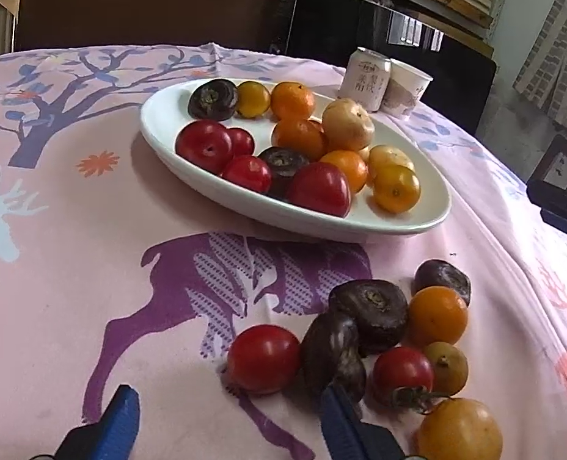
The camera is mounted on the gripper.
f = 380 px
proximity winner the tomato at (263, 357) vs the point at (464, 102) - The tomato at (263, 357).
the point at (129, 96) z distance from camera - 36 centimetres.
the point at (498, 51) depth from viewpoint - 143 centimetres.
further back: the point at (62, 321) or the point at (49, 70) - The point at (49, 70).
camera-to-point at (131, 363) distance - 14 centimetres.
the point at (227, 445) camera depth - 13 centimetres.
d(the point at (129, 96), the tomato at (263, 357)) - 34 centimetres.
